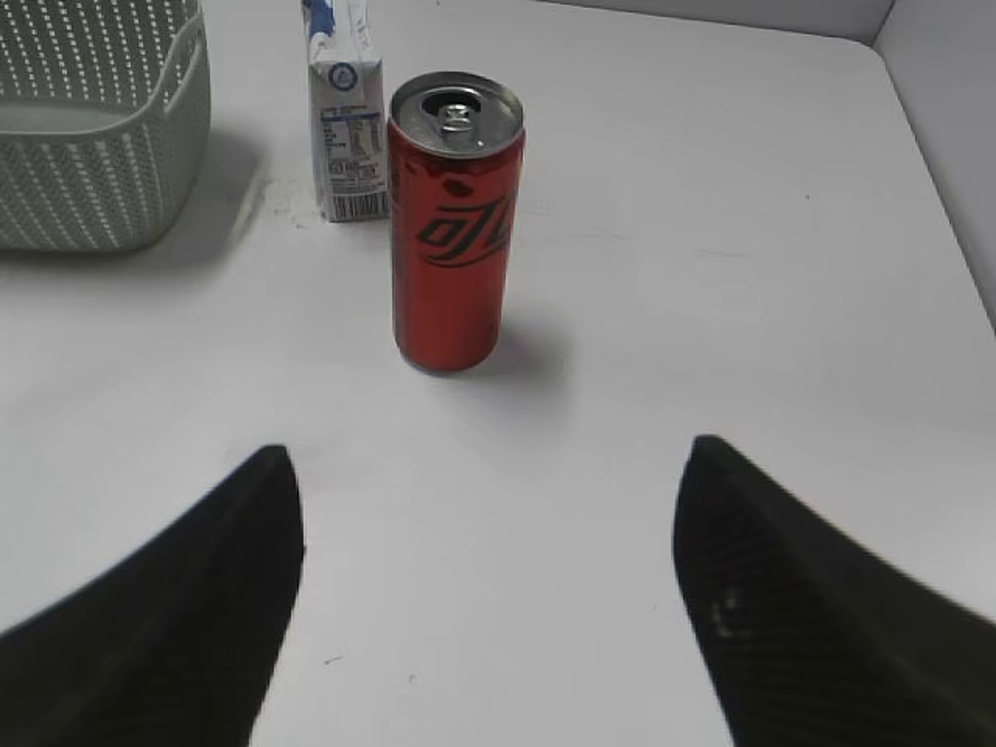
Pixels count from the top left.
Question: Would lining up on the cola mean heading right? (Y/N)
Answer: N

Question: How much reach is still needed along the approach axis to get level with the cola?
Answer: 0.193 m

